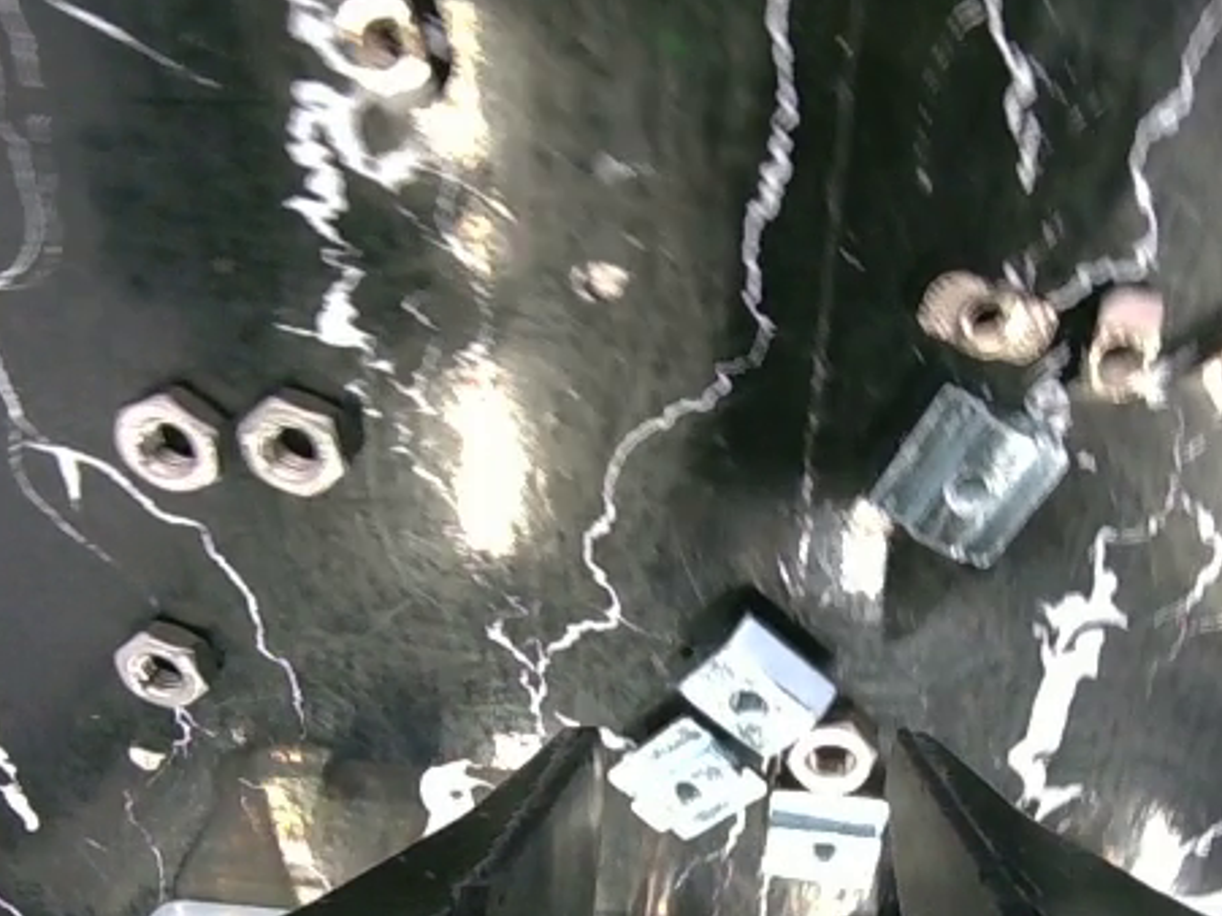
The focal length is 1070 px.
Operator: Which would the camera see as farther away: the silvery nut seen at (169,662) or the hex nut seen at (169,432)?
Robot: silvery nut
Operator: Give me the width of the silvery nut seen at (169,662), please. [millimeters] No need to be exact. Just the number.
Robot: 14
